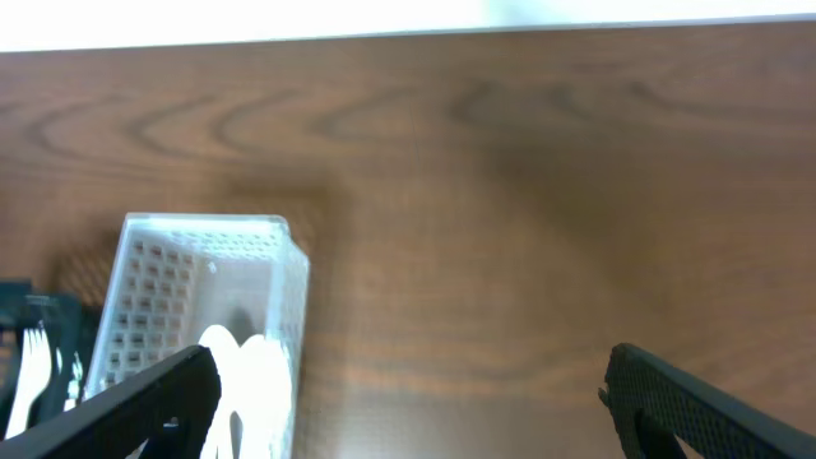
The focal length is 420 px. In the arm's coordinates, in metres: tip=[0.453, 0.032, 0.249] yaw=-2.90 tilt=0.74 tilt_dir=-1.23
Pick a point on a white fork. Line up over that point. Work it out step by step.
White fork: at (35, 365)
Spot straight below the gripper: (433, 364)
Error right in the image ≈ -0.337 m
Error up in the image ≈ -0.005 m
Image right, in the arm's axes = (cos(yaw), sin(yaw)) = (cos(-2.90), sin(-2.90)) = (-0.971, -0.239)
Image up, in the arm's axes = (-sin(yaw), cos(yaw)) = (0.239, -0.971)
Move = error right × image right + error up × image up = -0.337 × (-0.971, -0.239) + (-0.005) × (0.239, -0.971) = (0.326, 0.085) m
Target = tip + move = (0.453, 0.032) + (0.326, 0.085) = (0.779, 0.117) m
Length of the move = √(0.326² + 0.085²) = 0.337 m
Lined up before moving (within 0.02 m)? 0.337 ≥ 0.02, so no
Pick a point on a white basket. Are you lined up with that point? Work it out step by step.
White basket: at (211, 269)
Spot straight below the gripper: (433, 364)
Error right in the image ≈ -0.202 m
Error up in the image ≈ 0.081 m
Image right, in the arm's axes = (cos(yaw), sin(yaw)) = (cos(-2.90), sin(-2.90)) = (-0.971, -0.239)
Image up, in the arm's axes = (-sin(yaw), cos(yaw)) = (0.239, -0.971)
Move = error right × image right + error up × image up = -0.202 × (-0.971, -0.239) + 0.081 × (0.239, -0.971) = (0.216, -0.030) m
Target = tip + move = (0.453, 0.032) + (0.216, -0.030) = (0.669, 0.002) m
Length of the move = √(0.216² + (-0.030)²) = 0.218 m
Lined up (within 0.02 m)? 0.218 ≥ 0.02, so no
